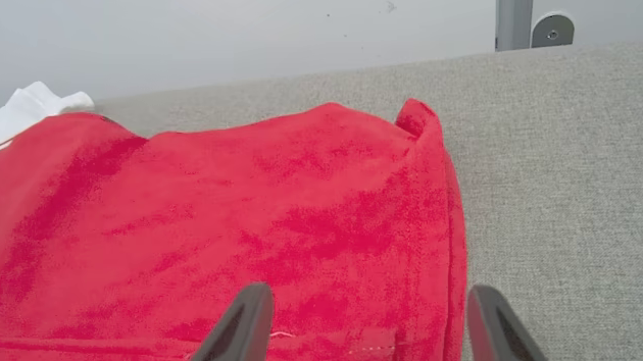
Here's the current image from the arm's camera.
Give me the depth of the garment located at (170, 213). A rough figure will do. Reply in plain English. That's 10 inches.
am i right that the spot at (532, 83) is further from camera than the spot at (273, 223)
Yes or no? Yes
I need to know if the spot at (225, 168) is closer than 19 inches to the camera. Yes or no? Yes
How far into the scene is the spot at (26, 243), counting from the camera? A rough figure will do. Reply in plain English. I'd say 10 inches.
